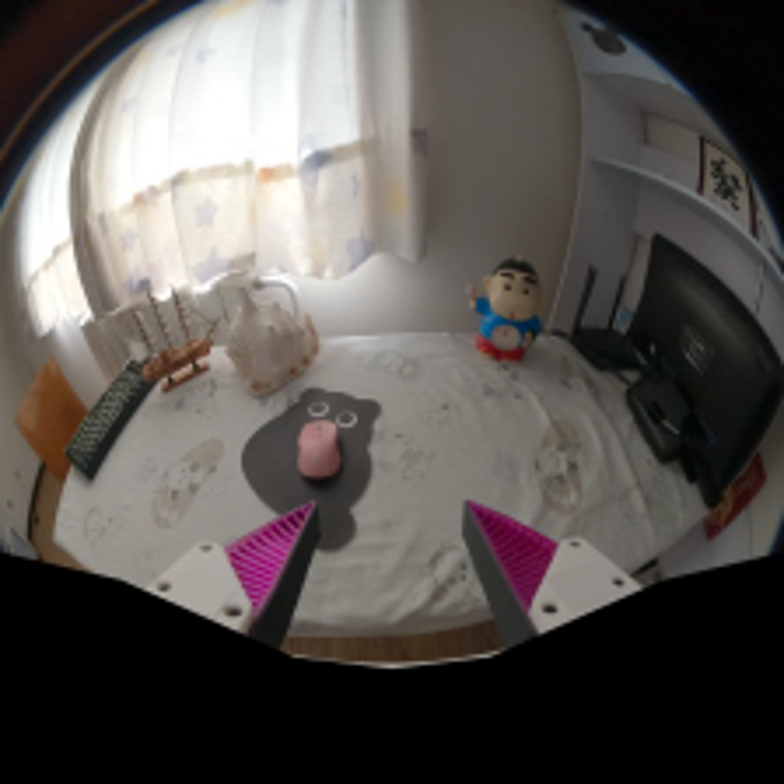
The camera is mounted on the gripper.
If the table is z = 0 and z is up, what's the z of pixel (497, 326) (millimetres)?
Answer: 87 mm
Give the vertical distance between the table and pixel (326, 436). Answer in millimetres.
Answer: 38 mm
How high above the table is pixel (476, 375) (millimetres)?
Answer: 0 mm
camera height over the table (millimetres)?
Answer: 406 mm
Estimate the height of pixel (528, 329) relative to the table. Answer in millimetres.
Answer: 93 mm
